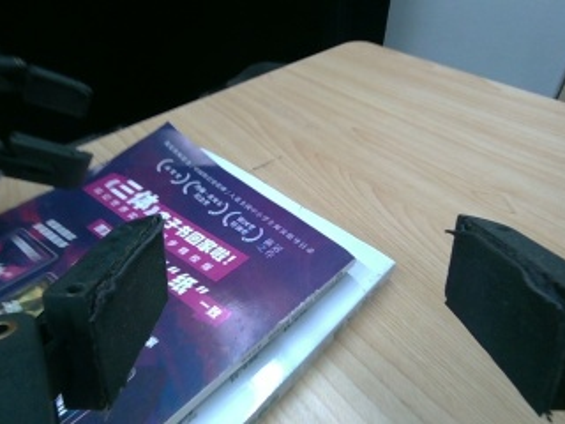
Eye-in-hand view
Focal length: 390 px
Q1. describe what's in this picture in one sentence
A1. A purple magazine with Chinese text lies on top of a white book or booklet on a light wood table, with dark gripper fingers in the foreground.

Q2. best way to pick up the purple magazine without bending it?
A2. Grip the spine edge gently, keep it flat

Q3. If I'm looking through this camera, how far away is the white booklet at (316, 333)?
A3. Roughly 19 cm

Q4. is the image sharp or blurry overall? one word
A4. Blurry

